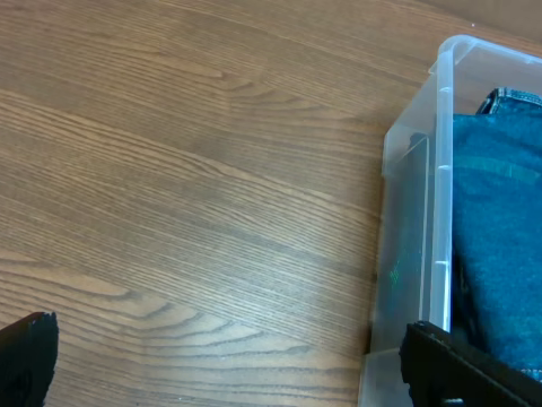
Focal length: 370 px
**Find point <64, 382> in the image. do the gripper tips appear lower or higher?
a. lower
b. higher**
b. higher

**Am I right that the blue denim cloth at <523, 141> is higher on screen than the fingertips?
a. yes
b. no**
a. yes

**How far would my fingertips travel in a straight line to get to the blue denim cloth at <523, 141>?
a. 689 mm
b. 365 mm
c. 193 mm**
b. 365 mm

